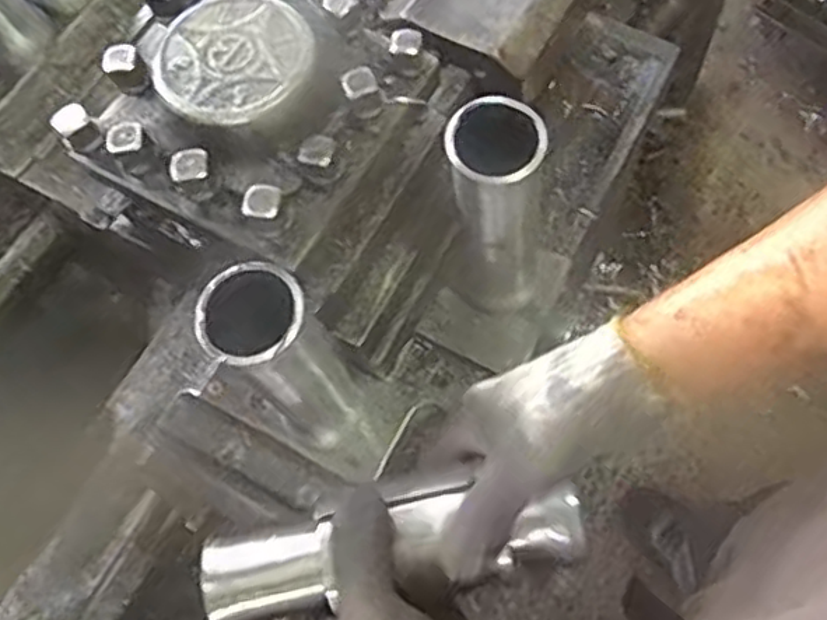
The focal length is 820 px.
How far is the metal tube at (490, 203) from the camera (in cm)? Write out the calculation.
Endpoints: (495, 95), (495, 310)
Actual span ≈ 13.2 cm
Span in pixels = 310 − 95 = 215 px
Depth = focal length × actual span / span in pixels = 820 × 13.2 / 215 = 50.3 cm
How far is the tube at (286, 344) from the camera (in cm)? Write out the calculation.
Endpoints: (223, 269), (328, 450)
Actual span ≈ 12.3 cm
Span in pixels = √((328 − 223)² + (450 − 269)²) = 209 px
Depth = focal length × actual span / span in pixels = 820 × 12.3 / 209 = 48.3 cm
